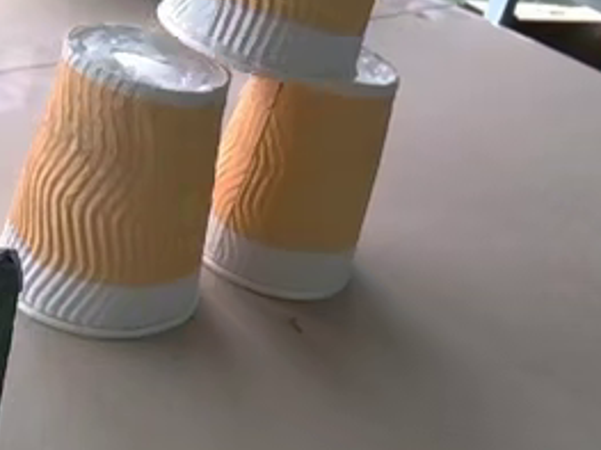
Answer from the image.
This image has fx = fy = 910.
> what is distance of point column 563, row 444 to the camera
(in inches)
12.5in, roughly.
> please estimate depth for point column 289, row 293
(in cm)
34.9cm from the camera.
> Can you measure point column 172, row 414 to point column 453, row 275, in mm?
My estimate is 174mm.
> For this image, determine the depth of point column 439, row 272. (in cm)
It's 40.1cm away.
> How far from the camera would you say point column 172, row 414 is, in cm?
About 26.9cm from the camera.
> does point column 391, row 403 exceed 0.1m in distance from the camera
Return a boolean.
true
